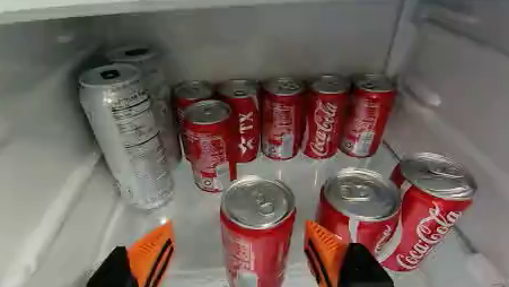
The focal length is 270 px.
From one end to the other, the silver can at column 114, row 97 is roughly 15.9 centimeters.
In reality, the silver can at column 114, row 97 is 5.9 centimeters wide.
